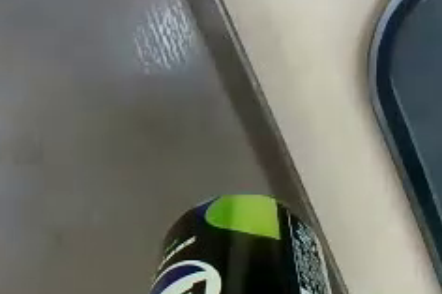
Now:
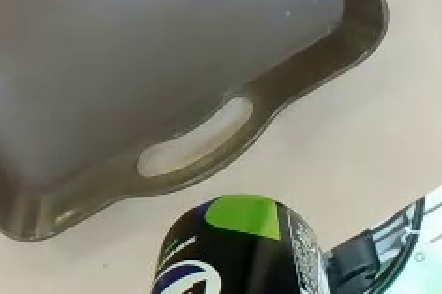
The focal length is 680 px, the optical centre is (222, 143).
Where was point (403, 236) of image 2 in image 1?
out of view
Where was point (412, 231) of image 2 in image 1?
out of view
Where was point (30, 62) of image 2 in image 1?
out of view
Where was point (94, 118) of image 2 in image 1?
out of view
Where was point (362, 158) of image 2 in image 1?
out of view
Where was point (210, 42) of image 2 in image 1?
out of view
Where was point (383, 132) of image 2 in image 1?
out of view
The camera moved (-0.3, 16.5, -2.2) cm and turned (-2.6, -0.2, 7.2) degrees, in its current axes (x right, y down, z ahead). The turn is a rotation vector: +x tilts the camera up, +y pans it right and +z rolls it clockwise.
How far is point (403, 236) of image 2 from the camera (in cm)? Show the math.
Same point in image 1: out of view, so can't triangulate
Depth by eye ≈ 61.6 cm
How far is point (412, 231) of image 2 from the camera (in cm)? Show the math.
Same point in image 1: out of view, so can't triangulate
Depth by eye ≈ 61.6 cm
